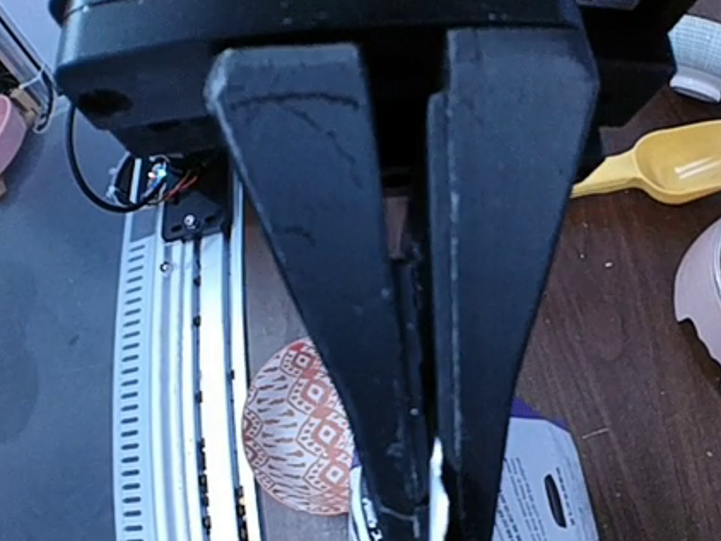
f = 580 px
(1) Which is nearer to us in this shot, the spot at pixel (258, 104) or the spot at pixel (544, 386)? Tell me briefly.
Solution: the spot at pixel (258, 104)
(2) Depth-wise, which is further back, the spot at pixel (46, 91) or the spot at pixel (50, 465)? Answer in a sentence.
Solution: The spot at pixel (46, 91), it's more distant.
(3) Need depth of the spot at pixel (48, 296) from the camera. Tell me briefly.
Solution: 0.532 m from the camera.
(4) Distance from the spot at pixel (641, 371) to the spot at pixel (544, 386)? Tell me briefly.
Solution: roughly 0.071 m
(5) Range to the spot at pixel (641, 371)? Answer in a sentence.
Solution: Its depth is about 0.368 m.
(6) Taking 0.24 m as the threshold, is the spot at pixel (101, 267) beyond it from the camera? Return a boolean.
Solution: true
